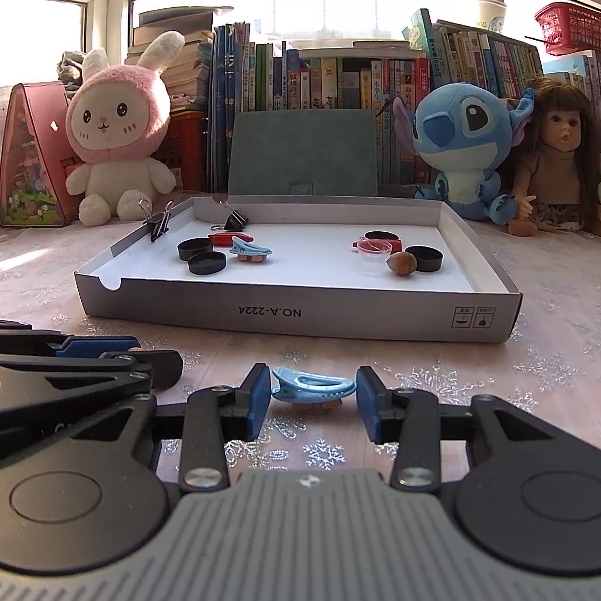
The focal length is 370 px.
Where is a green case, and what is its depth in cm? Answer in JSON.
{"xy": [322, 153], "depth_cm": 50.0}
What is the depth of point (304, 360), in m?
0.199
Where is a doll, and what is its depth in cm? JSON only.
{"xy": [553, 166], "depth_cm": 40.8}
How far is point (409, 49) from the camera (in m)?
0.470
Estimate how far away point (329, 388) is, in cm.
15.4
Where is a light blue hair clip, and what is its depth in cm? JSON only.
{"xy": [246, 250], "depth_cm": 31.3}
